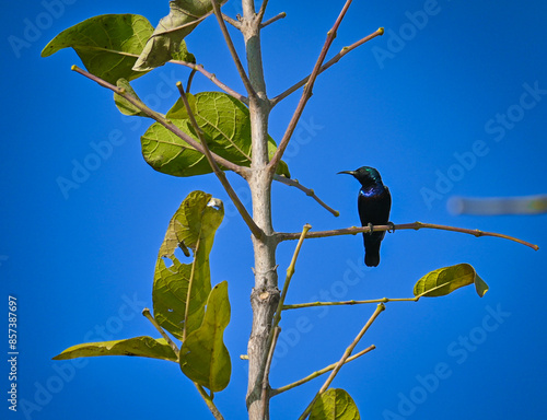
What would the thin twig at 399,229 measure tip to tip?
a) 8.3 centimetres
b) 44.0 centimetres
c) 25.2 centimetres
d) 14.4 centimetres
c)
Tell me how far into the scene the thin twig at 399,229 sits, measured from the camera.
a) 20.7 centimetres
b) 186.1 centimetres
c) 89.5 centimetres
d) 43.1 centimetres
c)
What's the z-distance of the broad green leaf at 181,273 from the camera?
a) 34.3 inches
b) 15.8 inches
a)
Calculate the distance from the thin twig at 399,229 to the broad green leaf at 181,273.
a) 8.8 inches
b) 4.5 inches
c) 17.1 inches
a)
